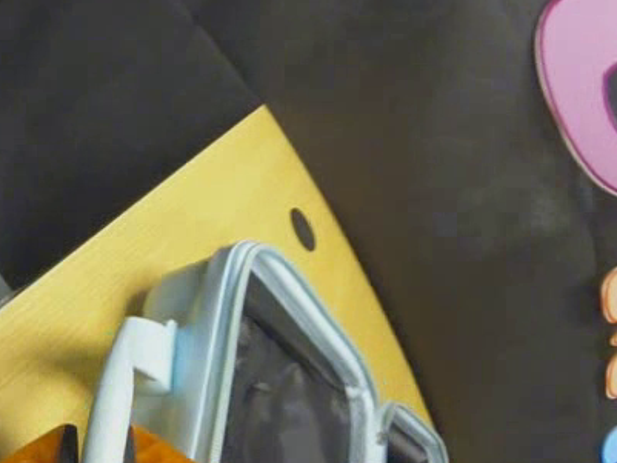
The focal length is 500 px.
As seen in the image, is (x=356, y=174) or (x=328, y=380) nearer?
(x=328, y=380)

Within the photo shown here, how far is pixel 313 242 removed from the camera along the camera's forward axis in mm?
579

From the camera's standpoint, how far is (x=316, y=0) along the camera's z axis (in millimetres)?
533

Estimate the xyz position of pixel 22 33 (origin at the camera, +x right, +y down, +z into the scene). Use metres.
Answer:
(-0.356, -0.312, 0.526)

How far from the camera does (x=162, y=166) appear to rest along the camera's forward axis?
2.300ft

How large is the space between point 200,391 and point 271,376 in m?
0.119

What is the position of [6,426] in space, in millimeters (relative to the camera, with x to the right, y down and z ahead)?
(-111, 91, 153)

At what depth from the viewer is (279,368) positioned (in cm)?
29.7

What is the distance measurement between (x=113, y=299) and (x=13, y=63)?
533mm

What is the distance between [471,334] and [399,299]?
13.4 cm

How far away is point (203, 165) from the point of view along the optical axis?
1.380ft

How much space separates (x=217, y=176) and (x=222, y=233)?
0.233 feet

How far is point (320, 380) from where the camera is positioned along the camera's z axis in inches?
13.17

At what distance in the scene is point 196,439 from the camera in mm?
159

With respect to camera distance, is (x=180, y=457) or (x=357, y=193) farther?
(x=357, y=193)

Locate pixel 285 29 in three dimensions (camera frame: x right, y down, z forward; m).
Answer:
(-0.010, -0.276, 0.562)

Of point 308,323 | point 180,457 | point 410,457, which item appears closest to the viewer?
point 180,457

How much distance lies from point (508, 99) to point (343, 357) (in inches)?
15.73

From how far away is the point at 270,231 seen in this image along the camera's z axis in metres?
0.483

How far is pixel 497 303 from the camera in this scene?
677 mm

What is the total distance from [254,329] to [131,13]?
493 millimetres

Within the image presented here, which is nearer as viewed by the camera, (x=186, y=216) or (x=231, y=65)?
(x=186, y=216)

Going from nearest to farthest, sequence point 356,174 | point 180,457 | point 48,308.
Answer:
1. point 180,457
2. point 48,308
3. point 356,174
